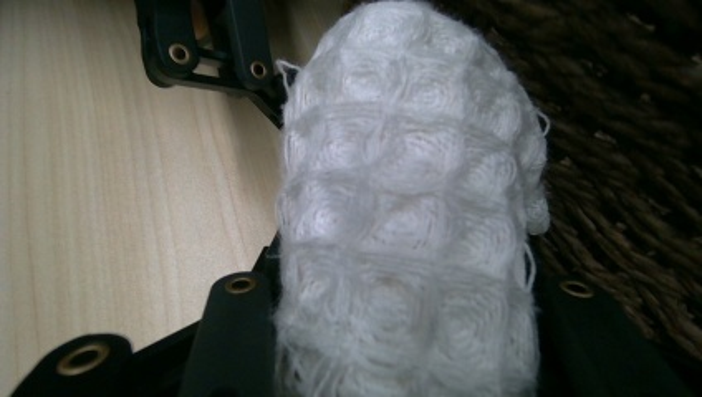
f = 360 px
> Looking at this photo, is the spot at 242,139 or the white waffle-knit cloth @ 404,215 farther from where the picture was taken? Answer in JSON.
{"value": "spot at 242,139"}
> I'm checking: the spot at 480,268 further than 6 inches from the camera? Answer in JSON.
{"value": false}
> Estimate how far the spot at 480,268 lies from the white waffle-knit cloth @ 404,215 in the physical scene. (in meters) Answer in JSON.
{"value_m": 0.016}
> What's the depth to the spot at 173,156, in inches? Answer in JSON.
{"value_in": 5.8}
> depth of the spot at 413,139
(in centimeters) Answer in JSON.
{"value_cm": 6.9}
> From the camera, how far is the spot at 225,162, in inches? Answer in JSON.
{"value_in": 5.8}
